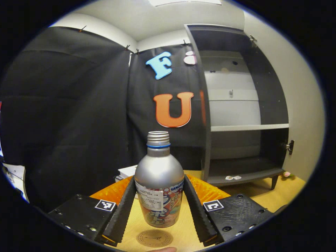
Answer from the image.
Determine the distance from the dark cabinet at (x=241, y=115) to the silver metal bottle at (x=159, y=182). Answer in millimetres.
Between the dark cabinet at (x=241, y=115) and the silver metal bottle at (x=159, y=182), the distance is 601 mm.
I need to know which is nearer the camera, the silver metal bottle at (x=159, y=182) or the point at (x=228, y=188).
Between the silver metal bottle at (x=159, y=182) and the point at (x=228, y=188), the one closer to the camera is the silver metal bottle at (x=159, y=182).
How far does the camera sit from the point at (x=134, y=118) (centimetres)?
The distance from the camera to the point at (x=134, y=118) is 87.4 cm.
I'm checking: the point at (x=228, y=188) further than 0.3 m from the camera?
Yes.
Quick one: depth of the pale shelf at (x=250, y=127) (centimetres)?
The camera is separated from the pale shelf at (x=250, y=127) by 27.2 cm.
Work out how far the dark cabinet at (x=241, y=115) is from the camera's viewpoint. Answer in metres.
In this image, the depth of the dark cabinet at (x=241, y=115) is roughly 0.518 m.
